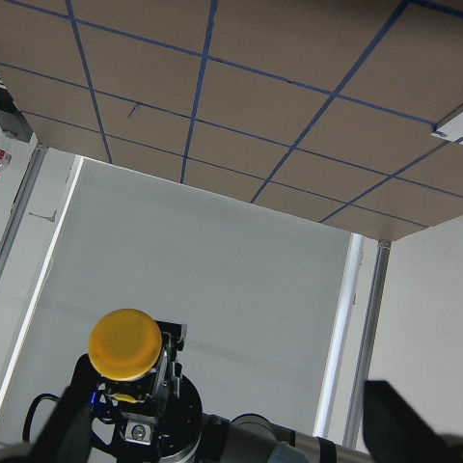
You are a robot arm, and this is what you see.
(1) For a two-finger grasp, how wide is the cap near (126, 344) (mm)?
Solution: ~53 mm.
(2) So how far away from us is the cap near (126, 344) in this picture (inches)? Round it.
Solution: ~12 in.
